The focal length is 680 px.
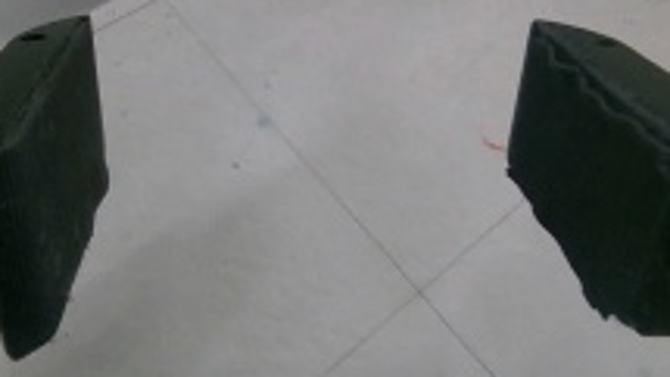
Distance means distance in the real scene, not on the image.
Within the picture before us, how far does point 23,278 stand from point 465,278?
0.093 meters

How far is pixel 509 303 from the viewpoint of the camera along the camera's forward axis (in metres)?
0.144

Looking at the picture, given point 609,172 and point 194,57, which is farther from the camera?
point 194,57

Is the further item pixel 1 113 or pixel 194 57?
pixel 194 57

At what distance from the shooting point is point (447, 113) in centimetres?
16.1

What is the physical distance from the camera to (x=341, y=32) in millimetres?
165

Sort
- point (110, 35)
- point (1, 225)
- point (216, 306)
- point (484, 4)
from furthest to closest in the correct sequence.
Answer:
point (484, 4) → point (110, 35) → point (216, 306) → point (1, 225)

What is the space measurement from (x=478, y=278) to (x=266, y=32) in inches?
2.92

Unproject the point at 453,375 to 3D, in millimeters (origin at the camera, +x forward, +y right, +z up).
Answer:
(135, 22, -35)

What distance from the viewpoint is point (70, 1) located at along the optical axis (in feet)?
0.505

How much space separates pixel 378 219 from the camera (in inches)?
5.75

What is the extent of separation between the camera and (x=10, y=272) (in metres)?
0.076

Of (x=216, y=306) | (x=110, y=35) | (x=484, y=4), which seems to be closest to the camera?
(x=216, y=306)

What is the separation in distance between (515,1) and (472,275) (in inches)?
3.09

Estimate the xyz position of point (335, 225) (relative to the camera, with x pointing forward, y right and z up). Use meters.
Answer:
(0.143, 0.000, -0.008)

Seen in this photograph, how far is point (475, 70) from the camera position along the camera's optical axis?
0.553 feet

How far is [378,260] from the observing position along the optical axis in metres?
0.142

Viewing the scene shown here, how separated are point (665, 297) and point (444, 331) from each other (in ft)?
0.191

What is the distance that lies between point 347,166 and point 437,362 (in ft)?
0.145

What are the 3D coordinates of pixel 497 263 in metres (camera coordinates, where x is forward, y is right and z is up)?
(0.147, 0.033, -0.015)

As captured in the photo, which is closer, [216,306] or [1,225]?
[1,225]

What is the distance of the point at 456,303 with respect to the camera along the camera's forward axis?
0.464 feet
